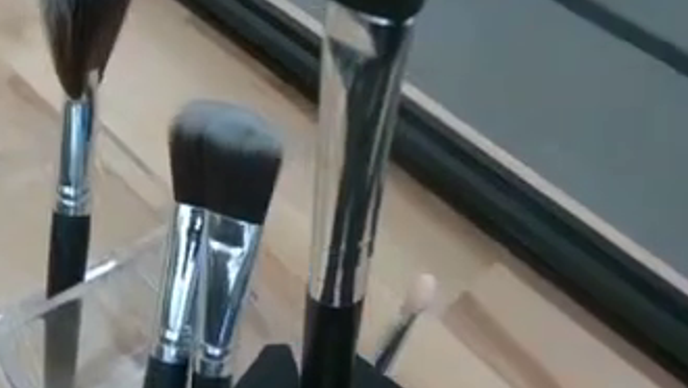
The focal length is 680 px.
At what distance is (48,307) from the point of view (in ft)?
0.681

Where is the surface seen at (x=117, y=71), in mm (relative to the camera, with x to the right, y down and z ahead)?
(-114, -61, 334)

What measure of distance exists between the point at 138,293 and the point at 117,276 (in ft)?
0.036

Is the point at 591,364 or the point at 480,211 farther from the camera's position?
the point at 480,211

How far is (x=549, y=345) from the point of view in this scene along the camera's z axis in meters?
0.277

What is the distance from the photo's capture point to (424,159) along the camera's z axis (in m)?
0.310

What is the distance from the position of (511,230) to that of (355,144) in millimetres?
227

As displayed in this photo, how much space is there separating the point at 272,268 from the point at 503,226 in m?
0.100

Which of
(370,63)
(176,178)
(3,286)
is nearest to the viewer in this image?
(370,63)

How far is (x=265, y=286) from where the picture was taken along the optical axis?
0.274 m

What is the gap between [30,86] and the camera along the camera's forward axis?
0.320m

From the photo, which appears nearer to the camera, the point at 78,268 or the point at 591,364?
the point at 78,268

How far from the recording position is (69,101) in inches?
7.60

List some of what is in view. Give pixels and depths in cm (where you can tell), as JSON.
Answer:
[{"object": "holder", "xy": [96, 326]}, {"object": "thin dark-tipped makeup brush", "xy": [359, 124], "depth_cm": 8.0}]

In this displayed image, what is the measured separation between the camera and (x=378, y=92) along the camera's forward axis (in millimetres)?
79

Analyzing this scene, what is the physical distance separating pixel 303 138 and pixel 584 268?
134mm

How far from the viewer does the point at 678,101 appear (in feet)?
4.377

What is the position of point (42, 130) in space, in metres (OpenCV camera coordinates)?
(-0.142, -0.030, 0.306)
